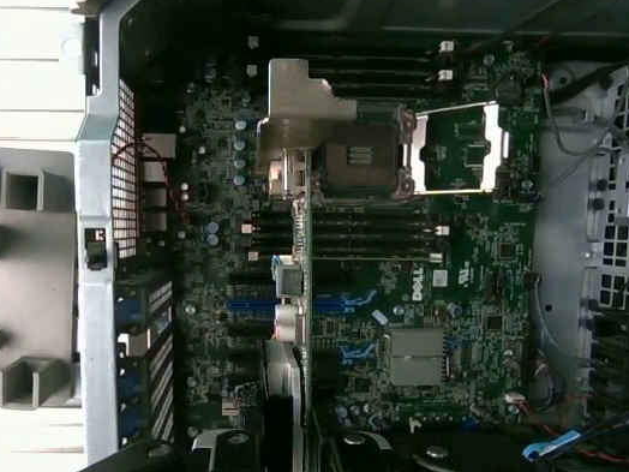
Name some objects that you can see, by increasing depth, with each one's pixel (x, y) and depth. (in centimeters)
blue plastic part: [126, 310]; 26.1 cm
blue plastic part: [130, 386]; 26.3 cm
blue plastic part: [133, 419]; 26.5 cm
blue plastic part: [535, 450]; 29.2 cm
blue plastic part: [322, 305]; 37.2 cm
blue plastic part: [348, 357]; 37.2 cm
green computer motherboard: [415, 342]; 37.5 cm

